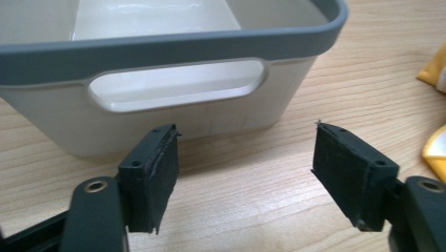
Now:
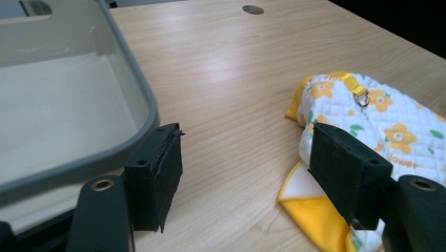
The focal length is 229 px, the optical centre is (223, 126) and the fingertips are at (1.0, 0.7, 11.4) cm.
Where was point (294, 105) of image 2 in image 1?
[433, 67]
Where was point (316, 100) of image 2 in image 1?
out of view
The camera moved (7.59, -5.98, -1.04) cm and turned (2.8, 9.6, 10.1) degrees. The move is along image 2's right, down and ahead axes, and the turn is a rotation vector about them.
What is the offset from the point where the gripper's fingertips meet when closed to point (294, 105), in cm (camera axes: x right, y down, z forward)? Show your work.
Same point in image 1: (433, 67)
Lens distortion: small
Corrected for the turn = (433, 67) rotated by (-2.8, -9.6, -10.1) degrees = (359, 57)
Parallax in x = 359 - 294 = 65 px
Pixels from centre = 359 - 223 = 136 px
Depth = (focal length · move right - pixels from centre · move ahead) / parallax = (229 · 7.59 - 136 · (-1.04)) / 65 = (1738.11 - (-141.44)) / 65 = 1879.55 / 65 = 28.9 cm
Right of the camera = (x - centre x) · depth / focal length = (294 - 223) · 28.9 / 229 = 9.0 cm
Down from the camera = (y - centre y) · depth / focal length = (105 - 126) · 28.9 / 229 = -2.7 cm
Offset = (right, down, depth) - fingertips = (9.0, -2.7, 28.9) - (1.0, 0.7, 11.4) = (8.0, -3.4, 17.5) cm
Would the fingertips close on that exact spot? no
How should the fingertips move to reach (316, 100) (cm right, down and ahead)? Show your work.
Same point in image 1: out of view, so can't triangulate
Depth by eye ≈ 22.7 cm
Right of the camera = (x - centre x) · depth / focal length = (316 - 223) · 22.7 / 229 = 9.2 cm
Down from the camera = (y - centre y) · depth / focal length = (100 - 126) · 22.7 / 229 = -2.6 cm
Offset = (right, down, depth) - fingertips = (9.2, -2.6, 22.7) - (1.0, 0.7, 11.4) = (8.2, -3.3, 11.3) cm
Would the fingertips close on that exact spot? no
